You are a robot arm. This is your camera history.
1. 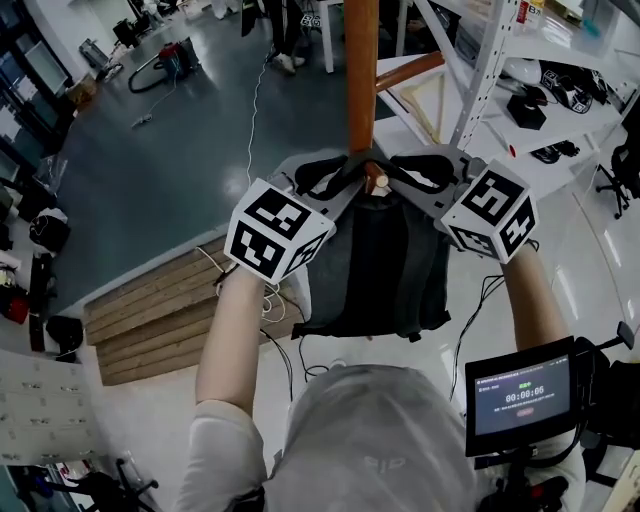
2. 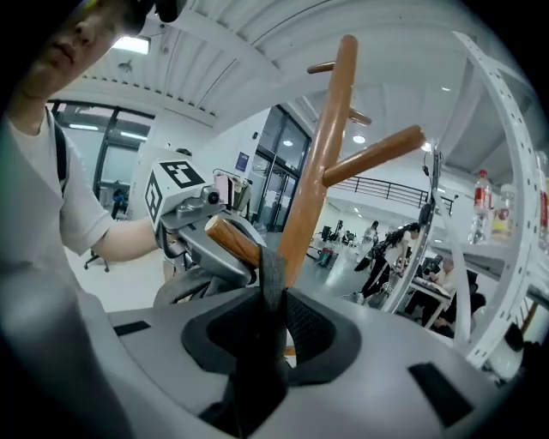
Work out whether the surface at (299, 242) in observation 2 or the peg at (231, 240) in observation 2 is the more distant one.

the surface at (299, 242) in observation 2

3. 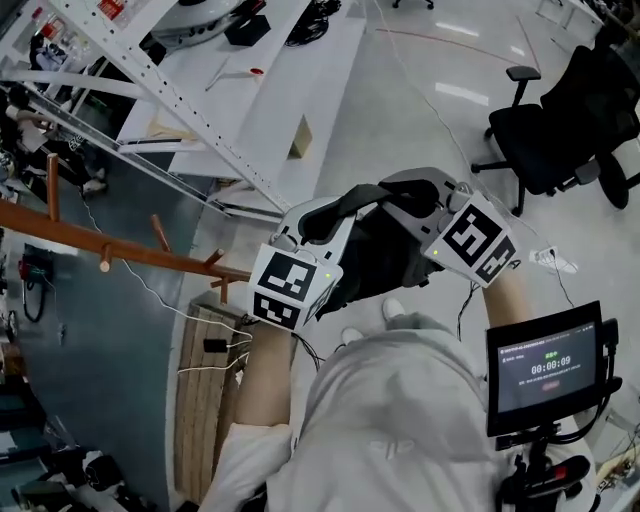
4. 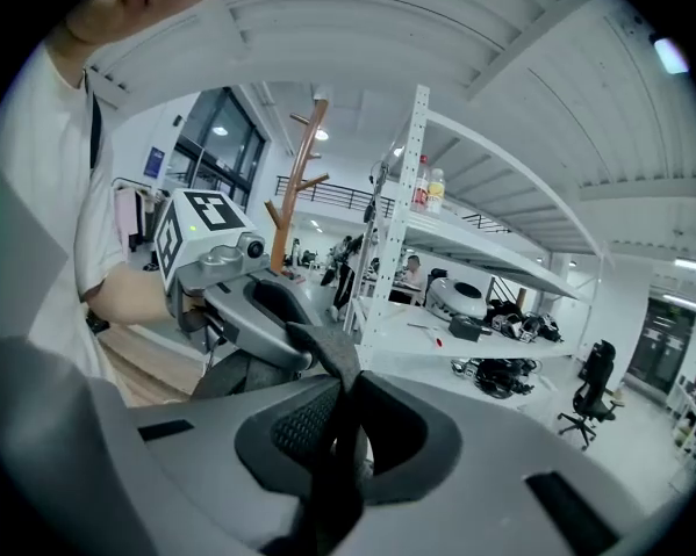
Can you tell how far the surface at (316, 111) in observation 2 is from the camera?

roughly 3.47 m

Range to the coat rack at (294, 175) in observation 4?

roughly 0.42 m

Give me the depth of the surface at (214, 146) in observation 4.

roughly 2.96 m

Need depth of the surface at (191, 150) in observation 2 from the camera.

roughly 2.13 m

